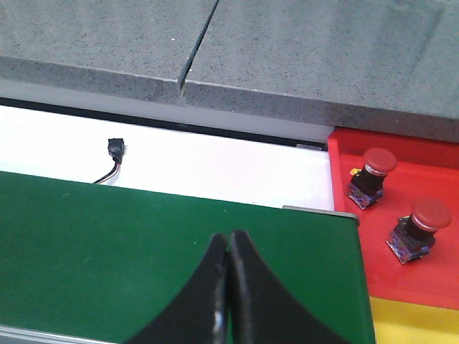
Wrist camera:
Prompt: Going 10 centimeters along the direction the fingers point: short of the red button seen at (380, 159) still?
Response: Yes.

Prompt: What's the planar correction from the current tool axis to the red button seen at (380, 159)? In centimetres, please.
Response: Move the gripper 17.2 centimeters right and 6.8 centimeters down.

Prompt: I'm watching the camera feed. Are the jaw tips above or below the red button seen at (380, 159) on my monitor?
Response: In the frame, the jaw tips are below the red button seen at (380, 159).

